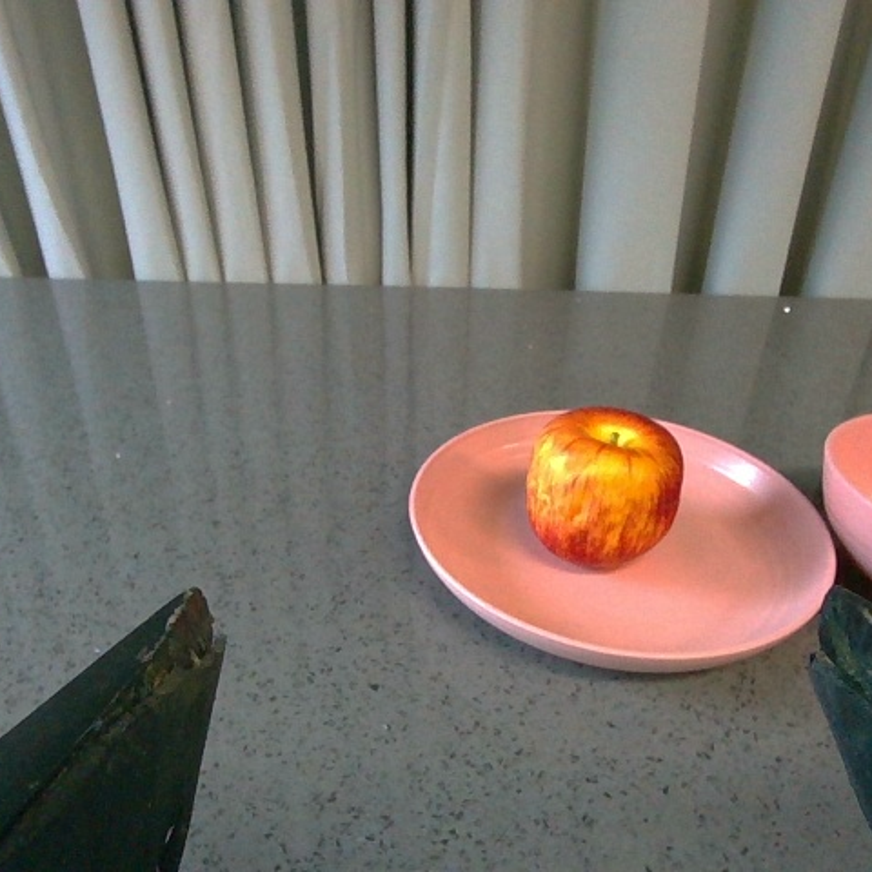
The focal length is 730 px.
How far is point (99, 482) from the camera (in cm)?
40.9
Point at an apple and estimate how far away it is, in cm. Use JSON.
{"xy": [605, 473], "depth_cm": 30.4}
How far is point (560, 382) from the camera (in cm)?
54.2
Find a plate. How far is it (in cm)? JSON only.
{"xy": [738, 576], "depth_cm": 33.5}
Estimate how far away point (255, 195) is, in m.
0.696
